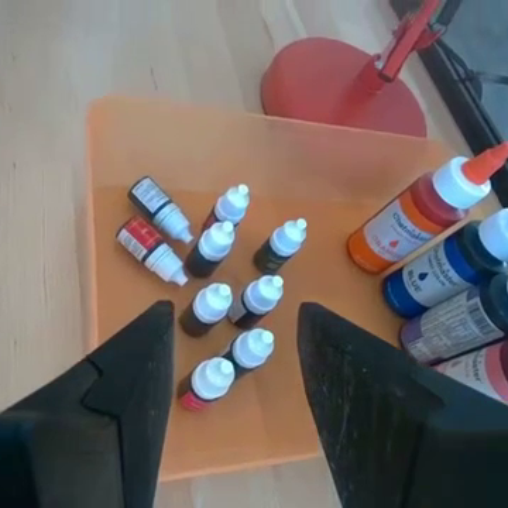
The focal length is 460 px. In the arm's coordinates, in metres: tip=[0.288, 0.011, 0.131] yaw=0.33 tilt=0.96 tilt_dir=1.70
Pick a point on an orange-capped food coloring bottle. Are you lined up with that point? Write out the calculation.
Orange-capped food coloring bottle: pixel (429, 206)
Where the gripper would land if it went straight down: (134, 440)
Error right in the image: about 0.161 m
Error up in the image: about 0.133 m
Image right, in the arm's axes = (cos(yaw), sin(yaw)) = (cos(0.33), sin(0.33)) = (0.946, 0.324)
Image up, in the arm's axes = (-sin(yaw), cos(yaw)) = (-0.324, 0.946)
Move = error right * image right + error up * image up = 0.161 * (0.946, 0.324) + 0.133 * (-0.324, 0.946) = (0.109, 0.178) m
Goal = tip + move = (0.288, 0.011) + (0.109, 0.178) = (0.397, 0.189) m
Distance to move = sqrt(0.109^2 + 0.178^2) = 0.209 m
Lined up (within 0.02 m)? 0.209 >= 0.02, so no
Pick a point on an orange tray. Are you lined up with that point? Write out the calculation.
Orange tray: pixel (323, 174)
Where the gripper would land if it went straight down: (134, 440)
Error right in the image: about 0.116 m
Error up in the image: about 0.180 m
Image right, in the arm's axes = (cos(yaw), sin(yaw)) = (cos(0.33), sin(0.33)) = (0.946, 0.324)
Image up, in the arm's axes = (-sin(yaw), cos(yaw)) = (-0.324, 0.946)
Move = error right * image right + error up * image up = 0.116 * (0.946, 0.324) + 0.180 * (-0.324, 0.946) = (0.051, 0.208) m
Goal = tip + move = (0.288, 0.011) + (0.051, 0.208) = (0.339, 0.219) m
Distance to move = sqrt(0.051^2 + 0.208^2) = 0.214 m
Lined up (within 0.02 m)? 0.214 >= 0.02, so no
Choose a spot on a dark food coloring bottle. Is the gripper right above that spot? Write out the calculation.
Dark food coloring bottle: pixel (203, 312)
Where the gripper would land if it went straight down: (134, 440)
Error right in the image: about 0.026 m
Error up in the image: about 0.060 m
Image right, in the arm's axes = (cos(yaw), sin(yaw)) = (cos(0.33), sin(0.33)) = (0.946, 0.324)
Image up, in the arm's axes = (-sin(yaw), cos(yaw)) = (-0.324, 0.946)
Move = error right * image right + error up * image up = 0.026 * (0.946, 0.324) + 0.060 * (-0.324, 0.946) = (0.005, 0.065) m
Goal = tip + move = (0.288, 0.011) + (0.005, 0.065) = (0.293, 0.076) m
Distance to move = sqrt(0.005^2 + 0.065^2) = 0.065 m
Lined up (within 0.02 m)? 0.065 >= 0.02, so no
